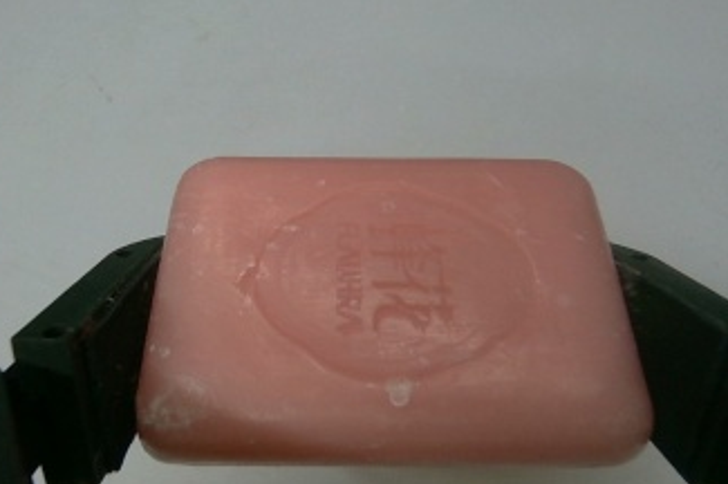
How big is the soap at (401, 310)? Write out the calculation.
Physical size ≈ 7.3 cm
Edges: (153, 309), (626, 312)
Size in pixels = √((626 − 153)² + (312 − 309)²) = 473 px
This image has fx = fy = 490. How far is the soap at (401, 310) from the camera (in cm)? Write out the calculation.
Depth = focal length × physical size ÷ size in pixels = 490 × 7.3 ÷ 473 = 7.6 cm
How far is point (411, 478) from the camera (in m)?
0.169
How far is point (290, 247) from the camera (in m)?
0.078
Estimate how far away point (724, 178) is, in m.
0.195
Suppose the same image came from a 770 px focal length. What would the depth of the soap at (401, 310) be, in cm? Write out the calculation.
Depth = focal length × physical size ÷ size in pixels = 770 × 7.3 ÷ 473 = 11.9 cm
